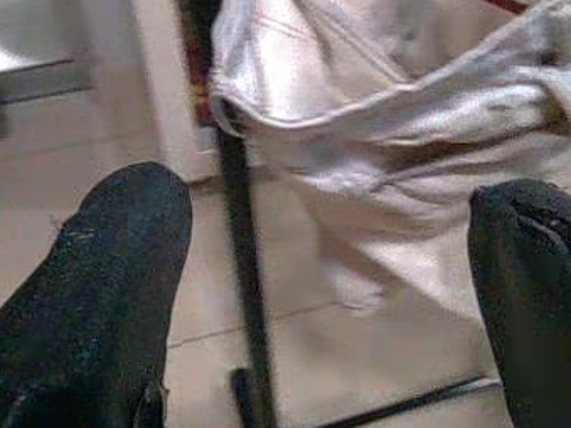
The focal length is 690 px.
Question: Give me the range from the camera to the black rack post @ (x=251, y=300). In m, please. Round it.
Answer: 0.61 metres.

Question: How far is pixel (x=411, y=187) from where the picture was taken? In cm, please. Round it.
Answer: 41 centimetres.

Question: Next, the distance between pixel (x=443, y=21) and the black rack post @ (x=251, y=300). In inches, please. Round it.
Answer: 11 inches.

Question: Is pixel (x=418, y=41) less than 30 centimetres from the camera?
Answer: Nope.

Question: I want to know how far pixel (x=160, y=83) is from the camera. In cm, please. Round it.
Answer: 101 centimetres.

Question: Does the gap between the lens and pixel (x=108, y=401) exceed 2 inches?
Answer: Yep.

